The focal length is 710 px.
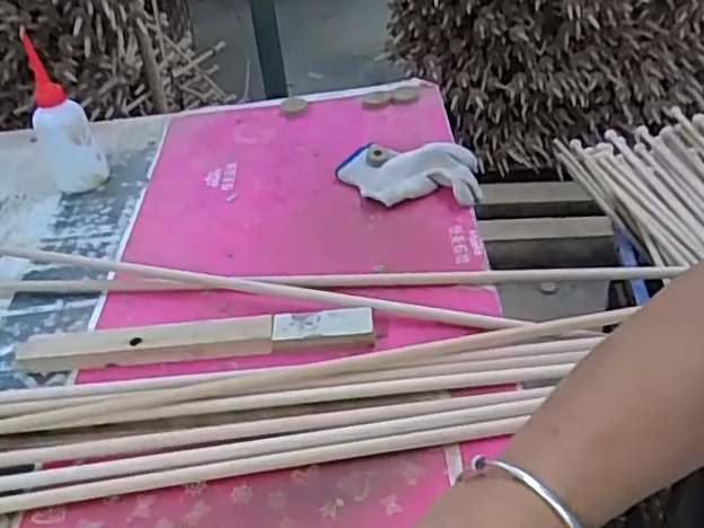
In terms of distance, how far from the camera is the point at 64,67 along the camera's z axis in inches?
52.61

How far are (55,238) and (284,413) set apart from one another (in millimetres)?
375

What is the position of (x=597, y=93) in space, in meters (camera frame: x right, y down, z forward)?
(0.562, -0.391, 1.626)

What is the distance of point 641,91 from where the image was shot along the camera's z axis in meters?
1.594

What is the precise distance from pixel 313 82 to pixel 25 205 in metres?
1.883

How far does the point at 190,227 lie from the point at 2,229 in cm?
20.8

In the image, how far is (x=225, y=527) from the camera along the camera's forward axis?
454mm

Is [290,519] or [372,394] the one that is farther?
[372,394]

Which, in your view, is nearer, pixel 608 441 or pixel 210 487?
pixel 608 441

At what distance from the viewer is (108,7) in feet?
4.237

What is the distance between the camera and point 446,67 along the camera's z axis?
1.708 m

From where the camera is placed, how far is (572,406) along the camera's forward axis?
307mm

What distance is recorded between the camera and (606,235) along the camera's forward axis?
1.545m

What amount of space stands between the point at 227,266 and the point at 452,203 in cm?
22.9

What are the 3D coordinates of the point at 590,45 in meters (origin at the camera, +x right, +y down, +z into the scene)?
(0.535, -0.490, 1.593)

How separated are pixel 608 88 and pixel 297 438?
1.386 metres

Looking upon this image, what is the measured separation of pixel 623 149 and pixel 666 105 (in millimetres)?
561

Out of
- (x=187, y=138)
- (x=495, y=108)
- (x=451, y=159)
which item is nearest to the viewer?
(x=451, y=159)

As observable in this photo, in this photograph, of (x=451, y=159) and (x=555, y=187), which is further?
(x=555, y=187)

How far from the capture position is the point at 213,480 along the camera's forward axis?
48.2 cm

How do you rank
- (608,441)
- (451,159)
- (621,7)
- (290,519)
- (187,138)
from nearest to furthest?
(608,441), (290,519), (451,159), (187,138), (621,7)

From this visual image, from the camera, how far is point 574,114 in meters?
1.665

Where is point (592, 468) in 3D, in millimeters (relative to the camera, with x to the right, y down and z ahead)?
(98, 83, 288)
